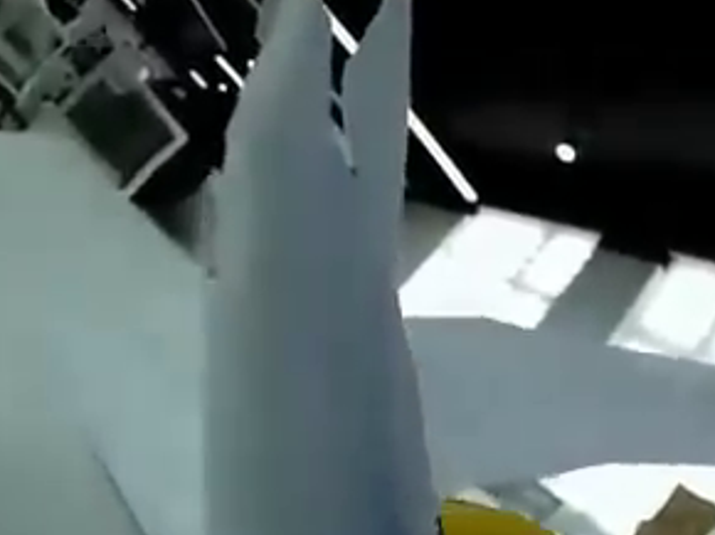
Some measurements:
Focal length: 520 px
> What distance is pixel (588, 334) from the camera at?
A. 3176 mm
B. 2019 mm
A. 3176 mm
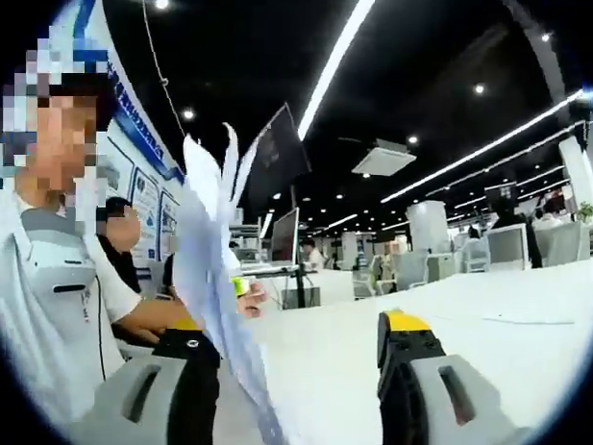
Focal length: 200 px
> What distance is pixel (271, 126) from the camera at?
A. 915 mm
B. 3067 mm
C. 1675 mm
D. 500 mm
A. 915 mm
